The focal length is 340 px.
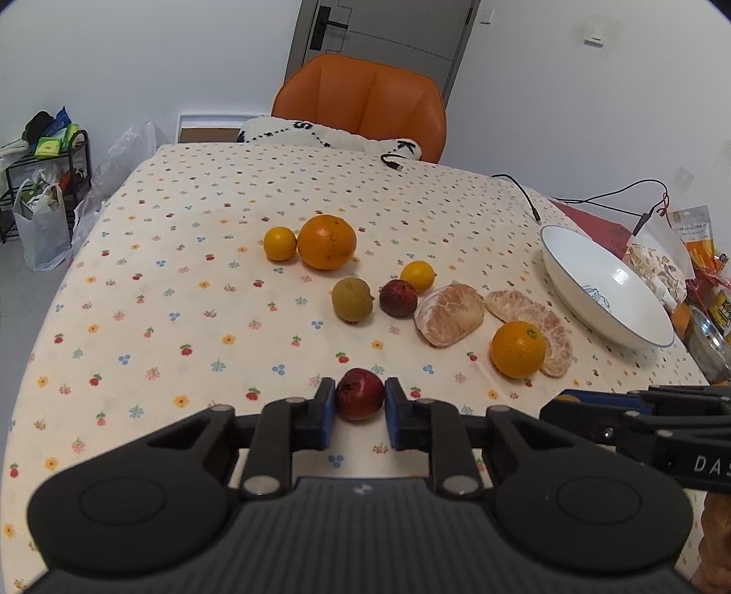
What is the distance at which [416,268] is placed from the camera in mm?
250

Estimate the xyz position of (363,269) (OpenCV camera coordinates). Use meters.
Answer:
(0.001, -0.028, 0.267)

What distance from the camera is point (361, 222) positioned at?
12.76 inches

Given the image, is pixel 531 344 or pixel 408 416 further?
pixel 531 344

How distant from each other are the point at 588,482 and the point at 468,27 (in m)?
2.059

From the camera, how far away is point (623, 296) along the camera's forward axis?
1.146 ft

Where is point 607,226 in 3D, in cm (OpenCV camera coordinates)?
(62.9, -20.0, 68.7)

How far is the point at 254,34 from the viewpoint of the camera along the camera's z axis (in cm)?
113.2

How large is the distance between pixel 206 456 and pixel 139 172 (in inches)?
15.04

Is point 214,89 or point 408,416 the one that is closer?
point 408,416

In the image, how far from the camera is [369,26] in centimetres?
124.2

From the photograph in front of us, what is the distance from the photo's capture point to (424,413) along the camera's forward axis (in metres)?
0.107

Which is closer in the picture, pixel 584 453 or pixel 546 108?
pixel 584 453

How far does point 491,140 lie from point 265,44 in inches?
45.66

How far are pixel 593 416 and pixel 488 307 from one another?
148 mm

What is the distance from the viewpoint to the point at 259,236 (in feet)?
0.874

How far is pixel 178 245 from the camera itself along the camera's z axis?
0.771 ft

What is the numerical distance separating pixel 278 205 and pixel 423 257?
0.147m

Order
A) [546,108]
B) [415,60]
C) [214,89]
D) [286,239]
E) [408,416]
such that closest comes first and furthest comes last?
1. [408,416]
2. [286,239]
3. [546,108]
4. [214,89]
5. [415,60]

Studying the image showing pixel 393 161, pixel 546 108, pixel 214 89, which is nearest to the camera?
pixel 393 161

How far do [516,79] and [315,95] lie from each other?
0.975 m

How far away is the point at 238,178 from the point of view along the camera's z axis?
34.5 cm

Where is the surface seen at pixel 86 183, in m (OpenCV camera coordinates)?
(-1.408, -0.622, 1.225)
